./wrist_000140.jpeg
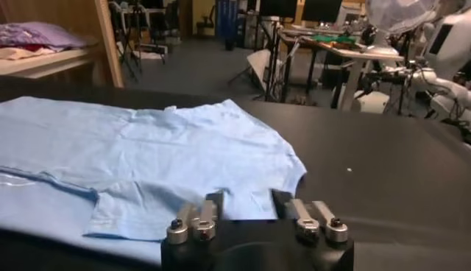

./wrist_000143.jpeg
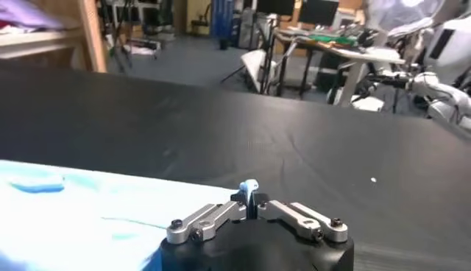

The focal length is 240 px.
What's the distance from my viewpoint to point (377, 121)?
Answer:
0.44 m
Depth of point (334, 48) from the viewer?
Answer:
1.36 m
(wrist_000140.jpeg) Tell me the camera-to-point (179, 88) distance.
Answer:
3.09 m
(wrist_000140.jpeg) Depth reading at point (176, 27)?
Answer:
5.67 m
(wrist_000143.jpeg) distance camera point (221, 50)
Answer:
5.34 m
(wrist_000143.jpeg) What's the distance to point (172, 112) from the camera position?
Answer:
0.38 m
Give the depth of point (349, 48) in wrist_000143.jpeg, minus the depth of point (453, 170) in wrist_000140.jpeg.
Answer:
1.03 m
